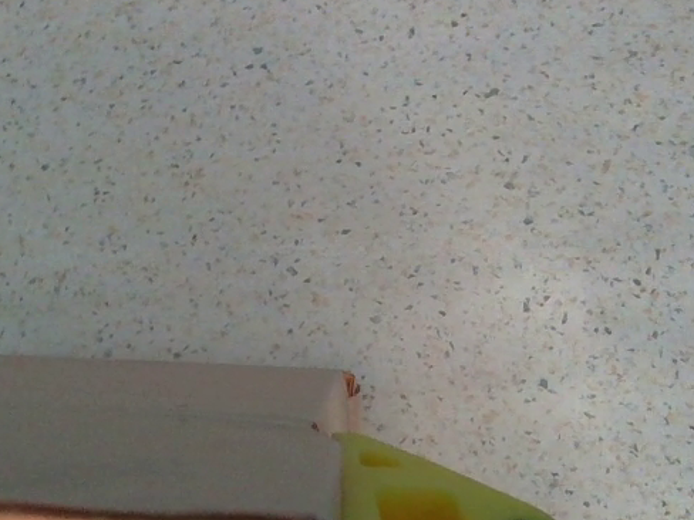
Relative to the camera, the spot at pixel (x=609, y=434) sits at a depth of twenty-two centimetres.
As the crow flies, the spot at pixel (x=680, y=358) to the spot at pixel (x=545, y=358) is five centimetres.
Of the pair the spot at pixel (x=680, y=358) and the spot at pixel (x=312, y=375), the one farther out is the spot at pixel (x=680, y=358).
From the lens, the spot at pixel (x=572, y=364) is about twenty-three centimetres away.
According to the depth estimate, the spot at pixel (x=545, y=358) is twenty-three centimetres from the camera.
